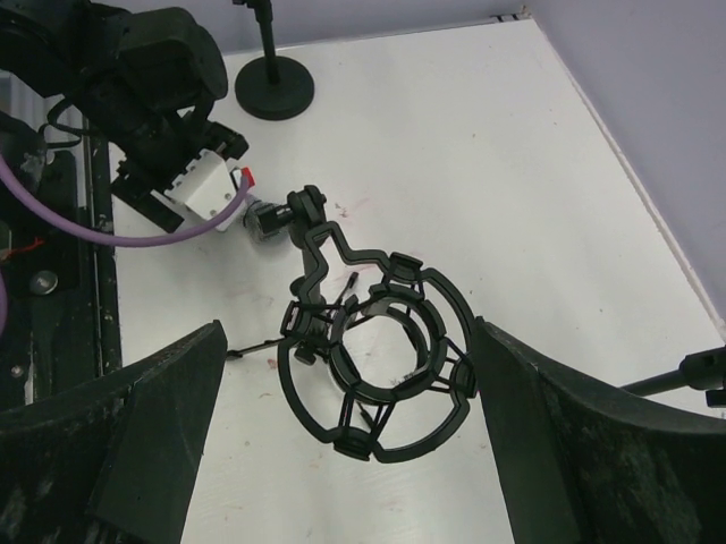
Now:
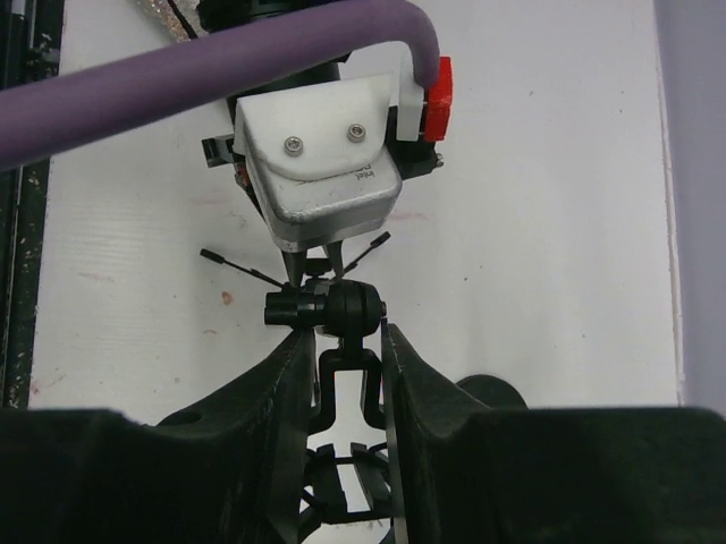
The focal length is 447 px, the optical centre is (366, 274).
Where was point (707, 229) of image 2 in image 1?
[673, 185]
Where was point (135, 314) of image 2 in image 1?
hidden
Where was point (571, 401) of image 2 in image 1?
[614, 373]
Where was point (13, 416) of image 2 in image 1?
on the gripper
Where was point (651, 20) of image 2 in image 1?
[552, 54]
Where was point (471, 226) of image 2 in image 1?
[460, 249]
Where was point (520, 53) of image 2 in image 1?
[453, 111]
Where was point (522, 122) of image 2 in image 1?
[474, 158]
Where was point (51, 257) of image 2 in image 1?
hidden
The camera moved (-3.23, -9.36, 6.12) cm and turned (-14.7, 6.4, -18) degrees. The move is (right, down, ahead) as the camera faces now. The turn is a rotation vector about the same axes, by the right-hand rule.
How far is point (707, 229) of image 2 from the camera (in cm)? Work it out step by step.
Same point in image 1: (673, 185)
Lens distortion: small
Without the rotation = (673, 185) rotated by (14.7, -6.4, 18) degrees = (649, 164)
Disparity in y = 164 − 229 = -65 px
Pixels from centre = 164 − 274 = -110 px
Depth = (focal length × move down − pixels from centre × move ahead) / disparity = (447 × (-9.36) − (-110) × 6.12) / (-65) = (-4183.92 − (-673.2)) / (-65) = -3510.72 / (-65) = 54.0 cm
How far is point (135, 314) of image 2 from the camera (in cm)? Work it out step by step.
Same point in image 1: hidden, so can't triangulate
Depth by eye ≈ 40.2 cm
